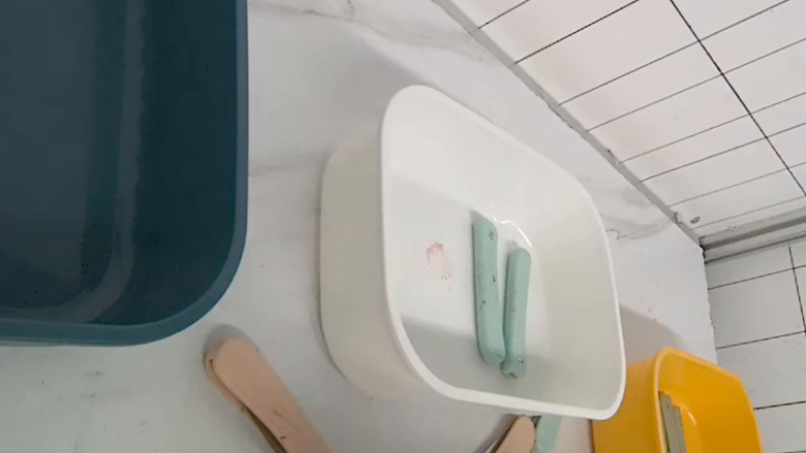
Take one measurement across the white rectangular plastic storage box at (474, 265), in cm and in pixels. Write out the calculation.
Real size: about 17.0 cm
Opposite edges: (464, 399), (486, 121)
Size in pixels = sqrt((486 - 464)^2 + (399 - 121)^2) = 279 px
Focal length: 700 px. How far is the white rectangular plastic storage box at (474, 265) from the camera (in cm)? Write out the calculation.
Depth = focal length * real size / size in pixels = 700 * 17.0 / 279 = 42.7 cm
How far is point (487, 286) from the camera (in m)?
0.494
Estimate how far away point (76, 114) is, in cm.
29.2
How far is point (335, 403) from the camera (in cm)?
36.6
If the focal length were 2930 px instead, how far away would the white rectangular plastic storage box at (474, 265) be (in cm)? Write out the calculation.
Depth = focal length * real size / size in pixels = 2930 * 17.0 / 279 = 178.5 cm
